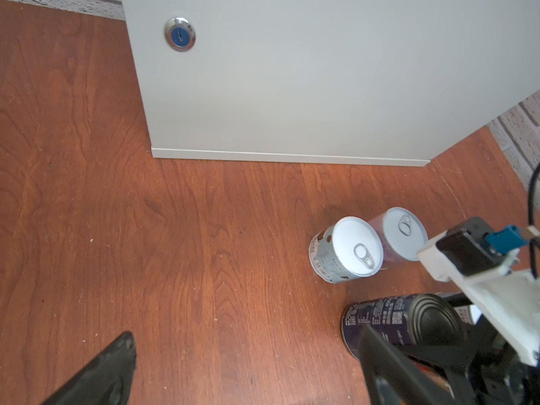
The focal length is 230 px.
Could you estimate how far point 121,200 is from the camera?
0.29 meters

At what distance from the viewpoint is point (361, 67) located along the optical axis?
26.9cm

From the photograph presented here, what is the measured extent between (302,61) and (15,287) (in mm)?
382

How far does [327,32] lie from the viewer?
0.23 m

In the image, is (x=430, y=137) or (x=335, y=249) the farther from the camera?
(x=430, y=137)

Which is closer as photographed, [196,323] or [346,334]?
[196,323]

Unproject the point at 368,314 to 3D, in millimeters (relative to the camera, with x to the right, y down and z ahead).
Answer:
(118, 127, 285)

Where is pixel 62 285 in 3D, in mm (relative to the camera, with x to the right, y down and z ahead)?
(-235, 88, 233)

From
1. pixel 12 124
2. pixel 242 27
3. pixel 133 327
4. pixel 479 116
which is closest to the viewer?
pixel 242 27

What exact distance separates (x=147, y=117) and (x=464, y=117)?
469 mm

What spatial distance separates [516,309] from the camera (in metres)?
0.18

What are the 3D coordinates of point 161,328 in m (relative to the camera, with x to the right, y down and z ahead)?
(-0.127, 0.137, 0.250)

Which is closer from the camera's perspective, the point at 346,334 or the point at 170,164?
the point at 346,334

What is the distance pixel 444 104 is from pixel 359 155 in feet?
0.42

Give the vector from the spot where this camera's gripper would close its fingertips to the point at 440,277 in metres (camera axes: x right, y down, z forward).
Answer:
(0.152, 0.005, 0.112)

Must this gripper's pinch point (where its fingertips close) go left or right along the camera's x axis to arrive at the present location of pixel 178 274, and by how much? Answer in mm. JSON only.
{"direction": "left", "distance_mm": 108}

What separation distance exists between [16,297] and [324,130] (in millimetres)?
426

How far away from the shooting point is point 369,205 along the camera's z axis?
1.405 feet

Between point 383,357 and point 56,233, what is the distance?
13.49 inches

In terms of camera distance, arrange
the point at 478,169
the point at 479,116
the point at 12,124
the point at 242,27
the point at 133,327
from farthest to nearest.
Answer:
the point at 478,169 > the point at 479,116 > the point at 12,124 > the point at 133,327 > the point at 242,27

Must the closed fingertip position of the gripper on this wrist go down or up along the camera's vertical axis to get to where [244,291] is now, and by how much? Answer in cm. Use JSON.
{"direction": "down", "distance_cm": 5.6}

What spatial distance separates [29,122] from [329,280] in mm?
473

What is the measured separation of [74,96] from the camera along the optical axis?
0.33m

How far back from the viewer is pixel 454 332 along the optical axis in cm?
24.5

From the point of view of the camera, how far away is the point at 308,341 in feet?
0.98

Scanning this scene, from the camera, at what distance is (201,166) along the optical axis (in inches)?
13.74

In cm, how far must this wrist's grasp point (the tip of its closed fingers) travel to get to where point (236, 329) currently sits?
20.9
